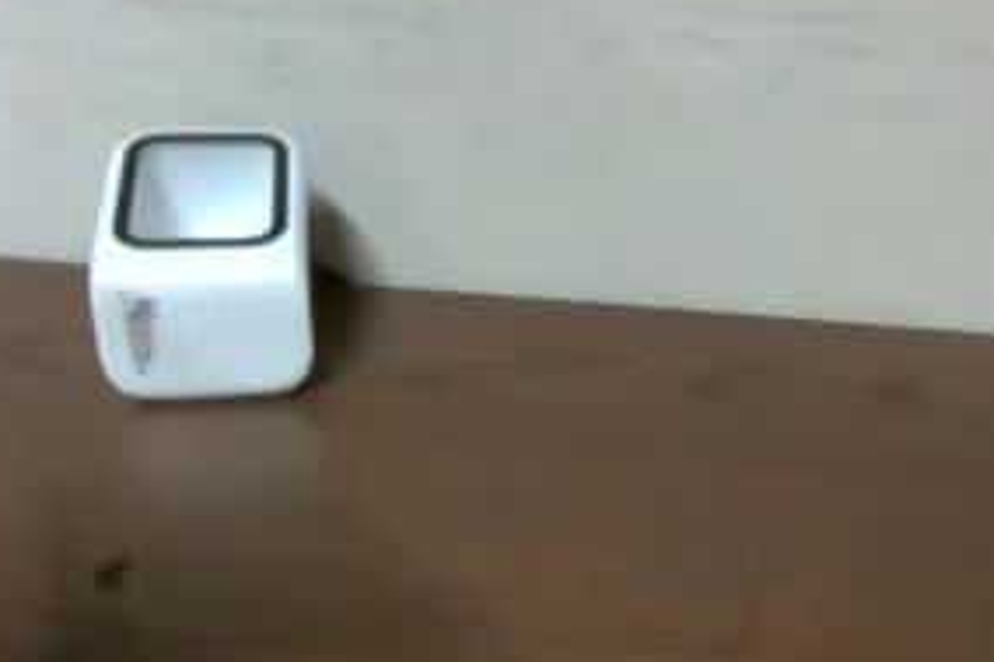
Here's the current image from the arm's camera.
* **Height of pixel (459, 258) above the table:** 2 centimeters.
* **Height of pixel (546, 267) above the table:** 2 centimeters.
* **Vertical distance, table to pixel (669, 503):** 0 centimeters.
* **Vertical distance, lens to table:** 25 centimeters.
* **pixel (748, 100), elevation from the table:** 11 centimeters.
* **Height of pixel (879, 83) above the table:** 13 centimeters.
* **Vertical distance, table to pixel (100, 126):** 7 centimeters.
